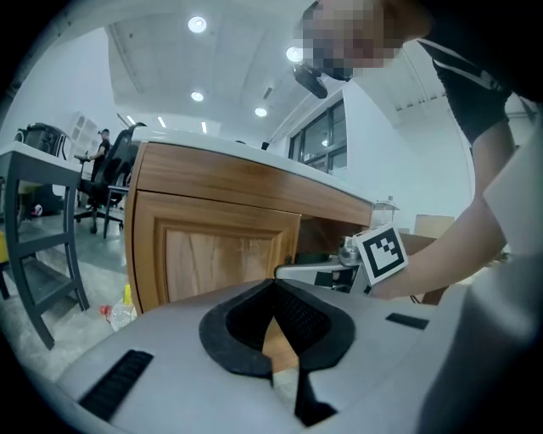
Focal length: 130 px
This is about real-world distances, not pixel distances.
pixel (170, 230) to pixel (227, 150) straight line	147 mm
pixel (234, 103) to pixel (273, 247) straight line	5932 mm
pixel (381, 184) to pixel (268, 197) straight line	2755 mm
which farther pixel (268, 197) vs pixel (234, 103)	pixel (234, 103)
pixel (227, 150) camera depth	179 mm
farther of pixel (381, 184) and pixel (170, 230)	pixel (381, 184)
